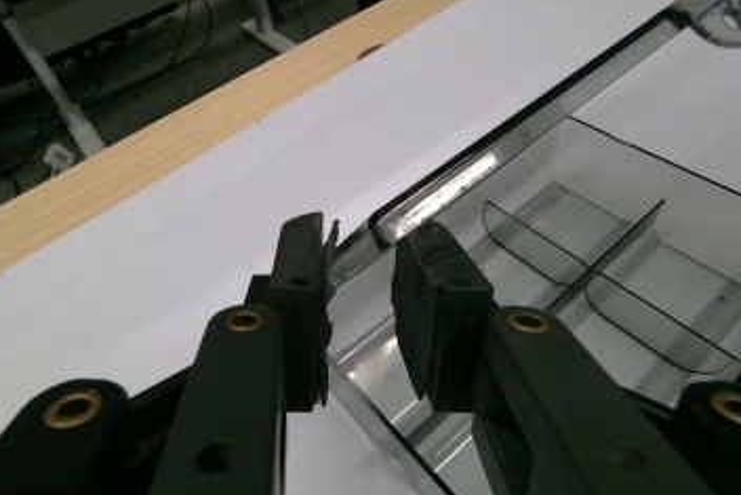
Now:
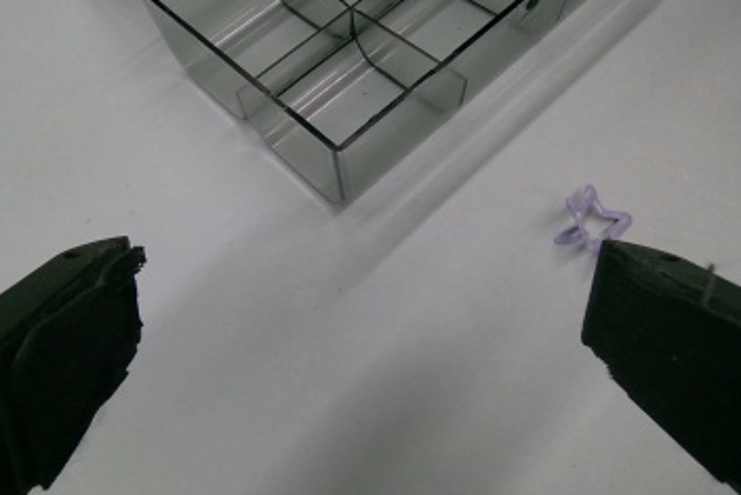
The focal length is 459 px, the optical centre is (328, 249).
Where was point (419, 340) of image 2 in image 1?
out of view
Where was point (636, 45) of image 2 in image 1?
out of view
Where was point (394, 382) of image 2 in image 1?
out of view
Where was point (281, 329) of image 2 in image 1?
out of view
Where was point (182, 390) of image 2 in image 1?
out of view
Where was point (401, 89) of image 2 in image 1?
hidden
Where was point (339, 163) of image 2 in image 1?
out of view
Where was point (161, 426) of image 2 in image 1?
out of view
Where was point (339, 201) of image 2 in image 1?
out of view
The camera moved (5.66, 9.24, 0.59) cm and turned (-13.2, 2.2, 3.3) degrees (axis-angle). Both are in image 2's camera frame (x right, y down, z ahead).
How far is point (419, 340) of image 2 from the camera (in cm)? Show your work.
Match in image 1: out of view, so can't triangulate
Estimated depth ≈ 15.5 cm
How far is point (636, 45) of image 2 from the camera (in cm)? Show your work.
Match in image 1: out of view, so can't triangulate
Estimated depth ≈ 19.4 cm
